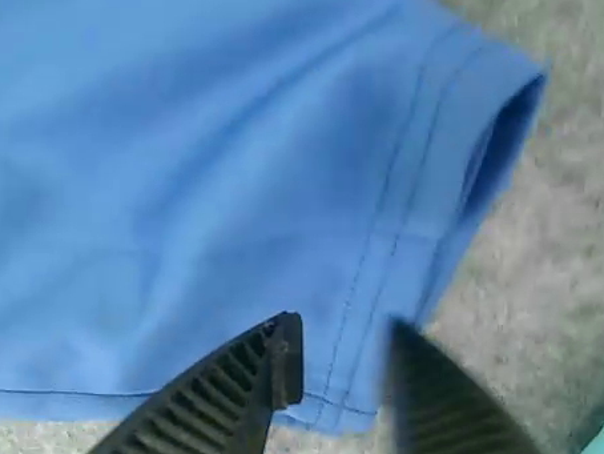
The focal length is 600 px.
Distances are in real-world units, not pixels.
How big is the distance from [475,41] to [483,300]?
0.090 m

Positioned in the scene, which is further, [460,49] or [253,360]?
[460,49]

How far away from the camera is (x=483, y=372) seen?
0.211 meters

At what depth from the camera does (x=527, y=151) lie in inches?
7.07

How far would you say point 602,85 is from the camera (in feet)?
0.561

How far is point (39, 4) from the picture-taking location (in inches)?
6.27

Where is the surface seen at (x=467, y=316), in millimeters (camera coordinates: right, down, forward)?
(57, 31, 203)

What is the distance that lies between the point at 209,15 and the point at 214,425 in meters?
0.102

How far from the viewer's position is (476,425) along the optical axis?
0.095 m

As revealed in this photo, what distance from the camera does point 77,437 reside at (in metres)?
0.233

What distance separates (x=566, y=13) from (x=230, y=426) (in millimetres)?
142

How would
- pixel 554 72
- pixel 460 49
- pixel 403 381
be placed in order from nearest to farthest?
pixel 403 381
pixel 460 49
pixel 554 72

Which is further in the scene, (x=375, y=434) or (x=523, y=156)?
(x=375, y=434)

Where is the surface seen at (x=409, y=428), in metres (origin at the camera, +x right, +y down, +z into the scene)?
(0.017, 0.033, 0.097)

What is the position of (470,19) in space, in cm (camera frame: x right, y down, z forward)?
(4.7, -5.8, 16.7)

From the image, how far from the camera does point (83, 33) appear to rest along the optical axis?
0.159 m

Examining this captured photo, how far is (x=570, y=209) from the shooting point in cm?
18.5

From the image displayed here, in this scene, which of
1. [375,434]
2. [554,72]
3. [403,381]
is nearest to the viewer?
[403,381]

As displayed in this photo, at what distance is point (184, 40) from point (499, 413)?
116mm

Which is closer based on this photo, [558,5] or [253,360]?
[253,360]

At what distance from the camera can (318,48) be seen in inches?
5.99

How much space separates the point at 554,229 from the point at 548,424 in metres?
0.079
